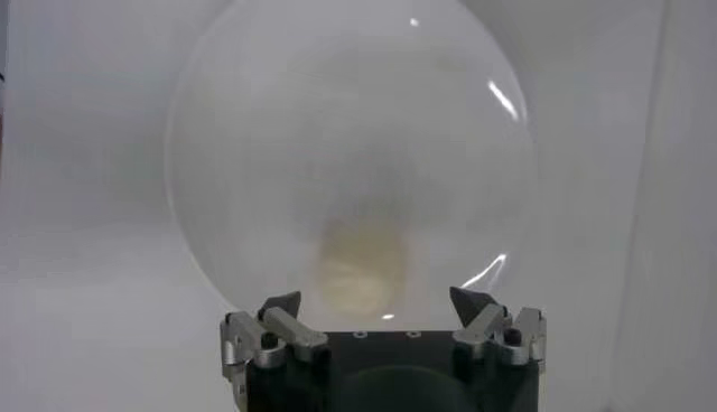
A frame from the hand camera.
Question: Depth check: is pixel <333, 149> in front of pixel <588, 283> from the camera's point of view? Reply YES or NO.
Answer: YES

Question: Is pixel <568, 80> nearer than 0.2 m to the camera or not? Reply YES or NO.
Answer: NO

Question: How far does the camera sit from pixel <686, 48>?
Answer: 0.388 m

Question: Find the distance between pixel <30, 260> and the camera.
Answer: 0.264 m

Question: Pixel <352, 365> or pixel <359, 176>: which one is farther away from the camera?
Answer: Pixel <359, 176>

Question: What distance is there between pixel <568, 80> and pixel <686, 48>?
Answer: 0.137 m

